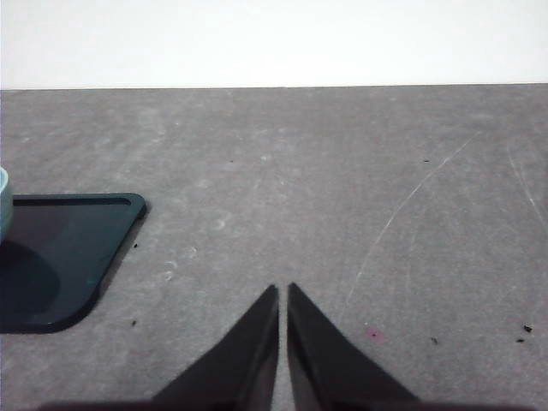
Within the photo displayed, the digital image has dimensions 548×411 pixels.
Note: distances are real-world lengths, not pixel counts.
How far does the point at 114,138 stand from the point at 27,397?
14.35 inches

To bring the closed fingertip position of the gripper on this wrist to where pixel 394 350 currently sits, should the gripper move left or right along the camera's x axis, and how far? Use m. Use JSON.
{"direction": "right", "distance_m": 0.068}

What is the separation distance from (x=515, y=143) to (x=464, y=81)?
0.24 m

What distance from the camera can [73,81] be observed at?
699mm

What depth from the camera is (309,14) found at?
0.62 m

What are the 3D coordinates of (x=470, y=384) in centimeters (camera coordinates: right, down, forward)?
(10.5, 10.1, 21.6)

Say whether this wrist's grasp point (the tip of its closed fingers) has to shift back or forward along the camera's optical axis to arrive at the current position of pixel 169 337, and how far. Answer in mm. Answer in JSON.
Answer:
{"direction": "forward", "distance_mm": 125}

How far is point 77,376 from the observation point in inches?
8.98

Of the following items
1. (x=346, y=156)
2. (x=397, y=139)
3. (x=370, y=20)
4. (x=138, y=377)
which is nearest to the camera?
(x=138, y=377)

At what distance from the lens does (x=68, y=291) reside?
28.0 centimetres

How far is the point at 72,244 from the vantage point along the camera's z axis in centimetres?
32.7

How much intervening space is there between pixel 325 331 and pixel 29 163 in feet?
1.61

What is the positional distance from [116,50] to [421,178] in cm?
55.5

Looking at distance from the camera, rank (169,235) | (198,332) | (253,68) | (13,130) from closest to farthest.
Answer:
(198,332) < (169,235) < (13,130) < (253,68)

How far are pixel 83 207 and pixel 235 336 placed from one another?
33.8cm

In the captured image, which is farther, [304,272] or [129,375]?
[304,272]

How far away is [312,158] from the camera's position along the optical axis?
1.476ft

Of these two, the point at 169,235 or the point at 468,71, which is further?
the point at 468,71

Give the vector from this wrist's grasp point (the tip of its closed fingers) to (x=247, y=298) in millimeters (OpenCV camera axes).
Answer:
(-24, 37, 151)

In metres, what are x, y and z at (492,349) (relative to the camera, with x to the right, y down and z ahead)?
(0.128, 0.088, 0.234)

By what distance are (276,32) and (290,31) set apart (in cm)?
2.4

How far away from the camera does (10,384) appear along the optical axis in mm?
224

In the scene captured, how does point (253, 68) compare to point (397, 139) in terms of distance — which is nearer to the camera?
point (397, 139)

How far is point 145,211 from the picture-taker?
0.37 metres

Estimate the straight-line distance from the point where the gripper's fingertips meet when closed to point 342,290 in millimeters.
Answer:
163

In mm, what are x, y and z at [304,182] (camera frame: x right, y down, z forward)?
(25, -23, 405)

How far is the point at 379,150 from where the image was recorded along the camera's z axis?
0.46m
